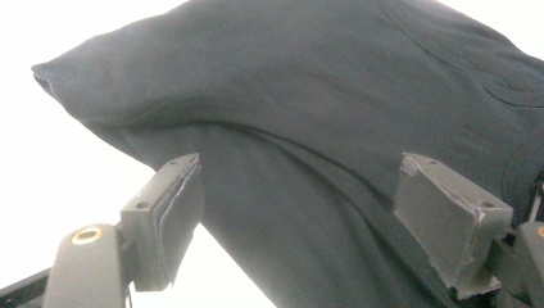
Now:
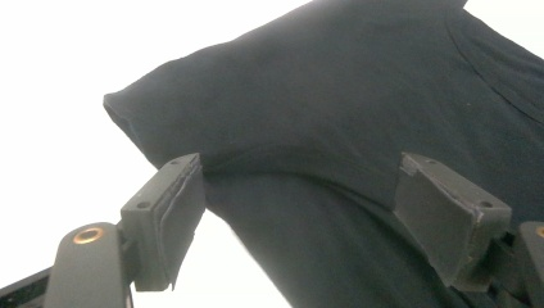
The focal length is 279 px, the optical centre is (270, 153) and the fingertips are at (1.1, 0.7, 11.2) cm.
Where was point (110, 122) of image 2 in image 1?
[43, 92]
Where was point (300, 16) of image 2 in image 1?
out of view
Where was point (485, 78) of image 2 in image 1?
[407, 34]
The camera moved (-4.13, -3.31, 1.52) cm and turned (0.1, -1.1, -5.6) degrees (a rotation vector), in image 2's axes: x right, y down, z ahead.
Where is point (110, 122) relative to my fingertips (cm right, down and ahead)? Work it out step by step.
In image 1: (43, 92)
Lens distortion: small
Corrected for the turn = (43, 92) rotated by (-0.1, 1.1, 5.6) degrees = (59, 72)
Disparity in x = 59 − 110 = -51 px
Pixels from centre = 59 − 270 = -211 px
Depth = (focal length × move right − pixels from centre × move ahead) ÷ disparity = (279 × (-4.13) − (-211) × 1.52) ÷ (-51) = (-1152.27 − (-320.72)) ÷ (-51) = -831.55 ÷ (-51) = 16.3 cm
Right of the camera = (x − centre x) × depth ÷ focal length = (110 − 270) × 16.3 ÷ 279 = -9.3 cm
Down from the camera = (y − centre y) × depth ÷ focal length = (122 − 153) × 16.3 ÷ 279 = -1.8 cm
Offset = (right, down, depth) − fingertips = (-9.3, -1.8, 16.3) − (1.1, 0.7, 11.2) = (-10.4, -2.5, 5.1) cm
Would the fingertips close on that exact spot? no
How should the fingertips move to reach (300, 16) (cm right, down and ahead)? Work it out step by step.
In image 1: out of view, so can't triangulate
Depth by eye ≈ 23.7 cm
Right of the camera ≈ 2.6 cm
Down from the camera ≈ -11.8 cm
Offset = (right, down, depth) − fingertips = (2.6, -11.8, 23.7) − (1.1, 0.7, 11.2) = (1.5, -12.5, 12.5) cm
Would the fingertips close on that exact spot? no
